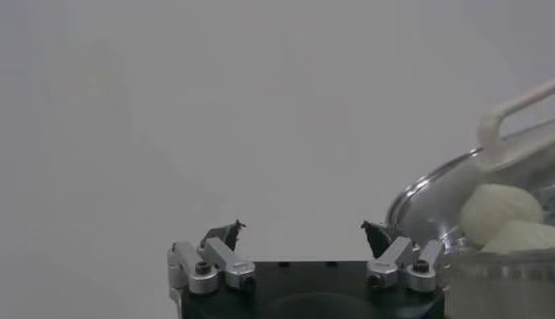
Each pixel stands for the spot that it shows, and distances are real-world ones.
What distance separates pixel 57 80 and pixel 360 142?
0.539 metres

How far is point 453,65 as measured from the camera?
2.003 ft

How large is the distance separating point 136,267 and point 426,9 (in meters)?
0.711

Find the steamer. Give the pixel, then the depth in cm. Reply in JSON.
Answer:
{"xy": [524, 279], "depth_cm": 17.1}

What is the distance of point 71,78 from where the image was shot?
562 millimetres

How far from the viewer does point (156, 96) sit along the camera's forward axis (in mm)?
576

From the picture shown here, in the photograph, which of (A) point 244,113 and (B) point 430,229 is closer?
(B) point 430,229

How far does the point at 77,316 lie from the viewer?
596mm

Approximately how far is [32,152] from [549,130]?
75.0cm

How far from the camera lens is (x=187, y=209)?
595mm

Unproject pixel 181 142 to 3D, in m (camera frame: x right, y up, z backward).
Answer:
(-0.169, 0.029, -0.585)

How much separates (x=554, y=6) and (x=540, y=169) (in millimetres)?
478

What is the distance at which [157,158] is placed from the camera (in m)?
0.585

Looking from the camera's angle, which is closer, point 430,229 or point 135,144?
point 430,229

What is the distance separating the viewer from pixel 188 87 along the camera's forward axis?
57.9cm

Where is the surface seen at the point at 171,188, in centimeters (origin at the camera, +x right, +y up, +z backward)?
(-18.8, -5.0, -59.0)

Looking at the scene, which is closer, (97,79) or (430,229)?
(430,229)

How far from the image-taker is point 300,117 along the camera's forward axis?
59.8cm

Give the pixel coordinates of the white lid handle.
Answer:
(539, 117)
